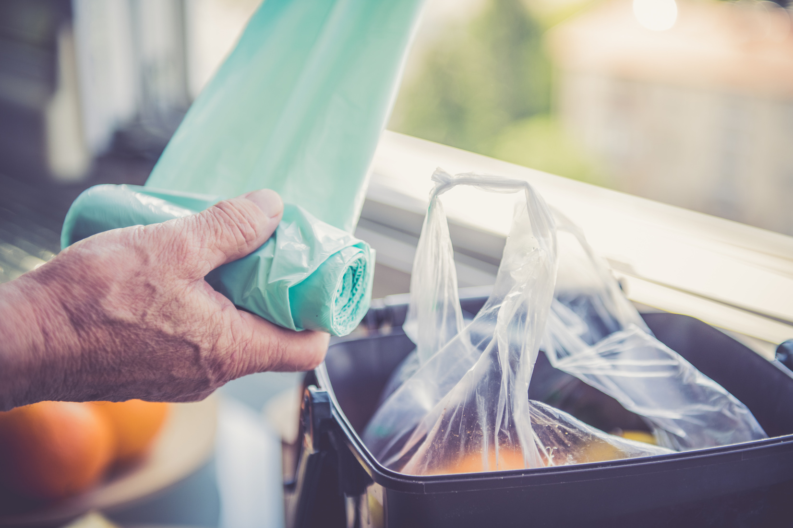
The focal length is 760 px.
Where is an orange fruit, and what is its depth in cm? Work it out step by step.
Location: (132, 424)
Edge pixels: (90, 403), (154, 436)
Span in pixels = √((154 − 90)² + (436 − 403)²) = 72 px
Physical span ≈ 6.0 cm
Depth = focal length × physical span / span in pixels = 760 × 6.0 / 72 = 63.3 cm
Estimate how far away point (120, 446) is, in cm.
63.2
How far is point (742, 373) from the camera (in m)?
0.502
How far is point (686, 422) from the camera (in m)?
0.489
